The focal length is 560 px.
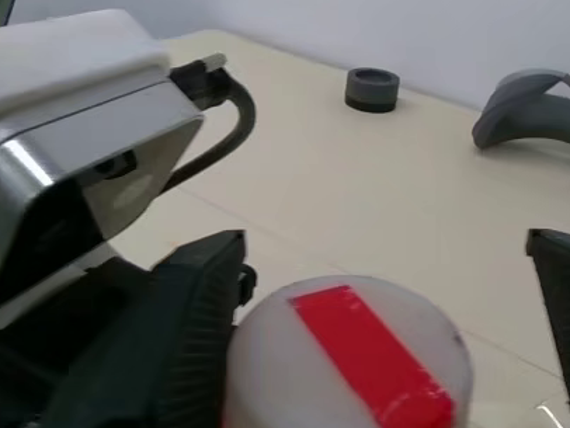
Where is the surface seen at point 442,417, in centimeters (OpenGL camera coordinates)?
(2.1, -2.7, -7.3)

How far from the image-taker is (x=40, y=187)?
81 mm

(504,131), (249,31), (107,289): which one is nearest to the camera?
(107,289)

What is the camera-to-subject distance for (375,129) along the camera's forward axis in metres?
0.566

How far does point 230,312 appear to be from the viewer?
9.4 cm

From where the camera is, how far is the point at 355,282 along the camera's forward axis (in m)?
0.093

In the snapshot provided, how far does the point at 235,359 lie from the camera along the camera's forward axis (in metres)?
0.088

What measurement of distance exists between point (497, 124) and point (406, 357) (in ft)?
1.521

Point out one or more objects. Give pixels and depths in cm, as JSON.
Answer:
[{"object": "red-and-white cap", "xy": [347, 393], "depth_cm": 7.6}]

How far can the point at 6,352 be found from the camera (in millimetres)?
116

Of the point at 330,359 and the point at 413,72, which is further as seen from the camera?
the point at 413,72

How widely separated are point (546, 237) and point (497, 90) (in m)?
0.438

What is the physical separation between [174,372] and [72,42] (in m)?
0.060

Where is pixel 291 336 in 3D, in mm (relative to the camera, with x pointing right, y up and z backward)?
(1, -19, -86)

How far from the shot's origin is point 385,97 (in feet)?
1.926

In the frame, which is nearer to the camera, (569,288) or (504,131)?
(569,288)

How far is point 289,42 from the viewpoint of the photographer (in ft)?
2.422

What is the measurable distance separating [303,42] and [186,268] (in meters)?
0.685
